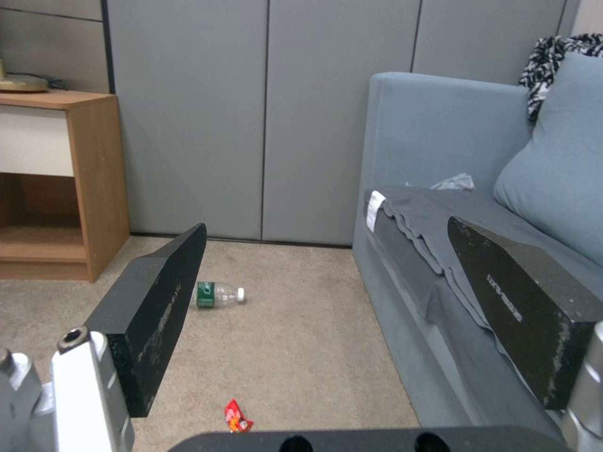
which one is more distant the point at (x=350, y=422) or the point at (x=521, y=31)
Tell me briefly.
The point at (x=521, y=31), I'd say.
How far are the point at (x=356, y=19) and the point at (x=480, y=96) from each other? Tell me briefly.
About 0.444 m, straight-line.
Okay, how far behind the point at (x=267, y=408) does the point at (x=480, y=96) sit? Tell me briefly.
It's 0.325 m farther away.
